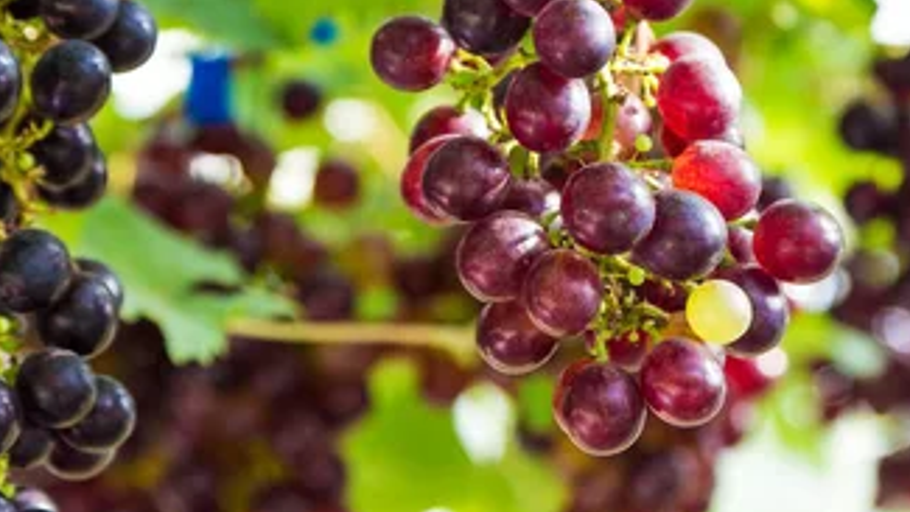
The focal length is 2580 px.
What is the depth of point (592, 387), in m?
0.429
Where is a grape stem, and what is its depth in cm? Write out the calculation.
Pixel: (359, 334)
Endpoints: (228, 328), (471, 339)
Apparent size = sqrt((471 - 228)^2 + (339 - 328)^2) = 243 px
Actual size ≈ 6.0 cm
Depth = focal length * actual size / apparent size = 2580 * 6.0 / 243 = 63.7 cm
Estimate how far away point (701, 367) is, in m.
0.428
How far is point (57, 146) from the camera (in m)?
0.472
